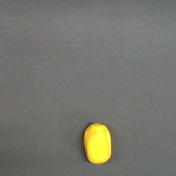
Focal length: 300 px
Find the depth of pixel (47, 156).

around 0.601 metres

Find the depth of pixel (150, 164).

around 0.630 metres

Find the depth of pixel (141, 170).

around 0.630 metres

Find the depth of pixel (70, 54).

around 0.580 metres

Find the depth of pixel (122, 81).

around 0.600 metres

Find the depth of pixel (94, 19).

around 0.577 metres

